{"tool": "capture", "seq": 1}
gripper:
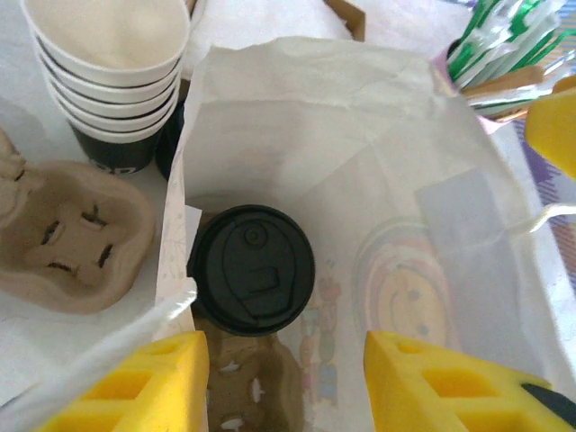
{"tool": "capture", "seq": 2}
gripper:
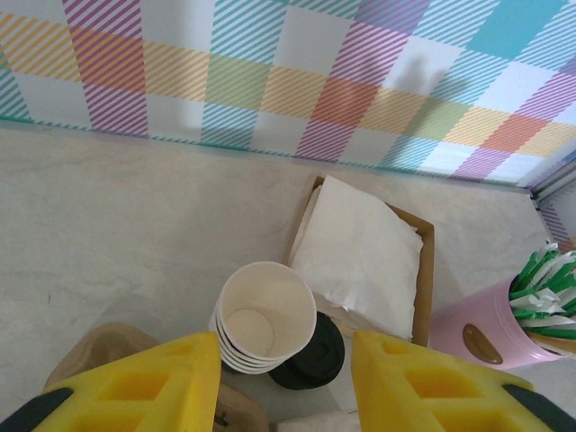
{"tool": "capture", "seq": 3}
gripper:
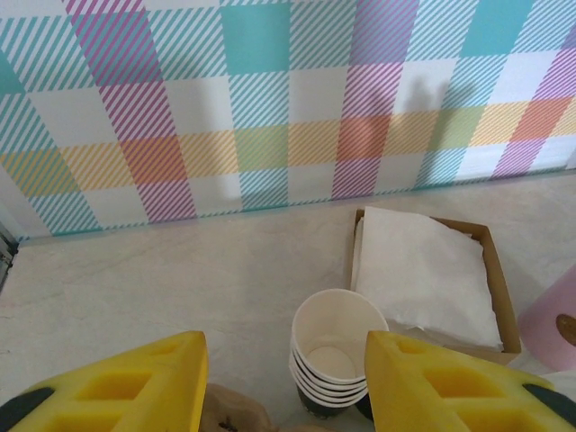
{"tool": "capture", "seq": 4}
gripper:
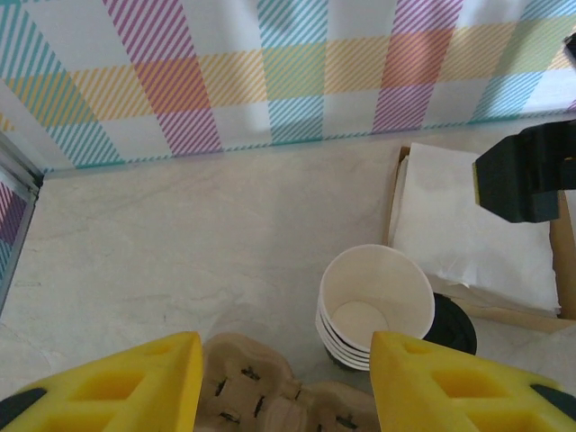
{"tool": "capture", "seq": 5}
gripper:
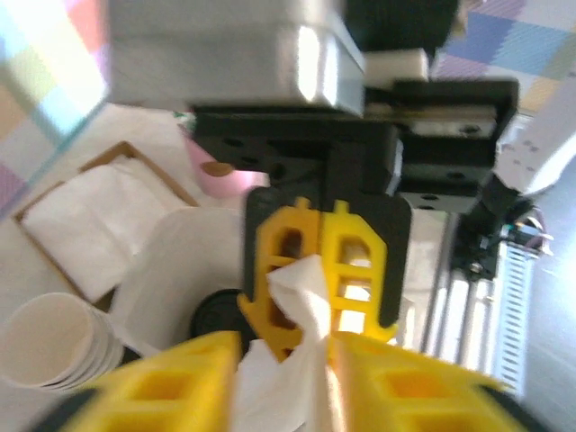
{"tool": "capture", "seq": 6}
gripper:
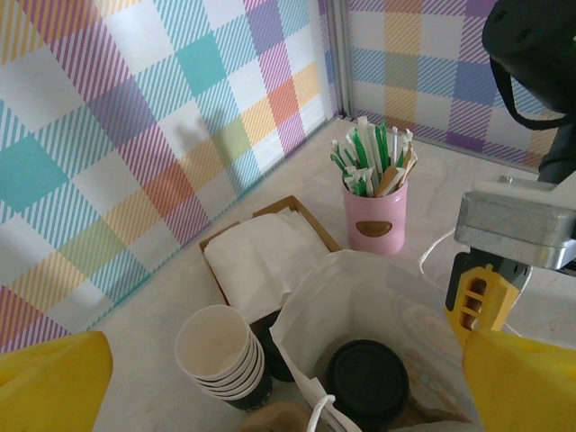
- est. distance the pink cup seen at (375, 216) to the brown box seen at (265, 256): 0.203 meters.
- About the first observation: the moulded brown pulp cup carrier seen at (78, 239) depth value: 0.293 meters.
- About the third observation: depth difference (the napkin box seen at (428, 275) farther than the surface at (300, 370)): 0.184 meters.
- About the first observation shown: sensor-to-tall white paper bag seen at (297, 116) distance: 0.185 meters.
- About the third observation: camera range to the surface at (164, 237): 0.622 meters.
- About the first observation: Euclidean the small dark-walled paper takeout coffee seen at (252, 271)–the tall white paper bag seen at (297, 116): 0.098 meters.
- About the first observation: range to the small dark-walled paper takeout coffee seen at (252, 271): 0.224 meters.
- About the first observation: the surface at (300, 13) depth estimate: 0.435 meters.
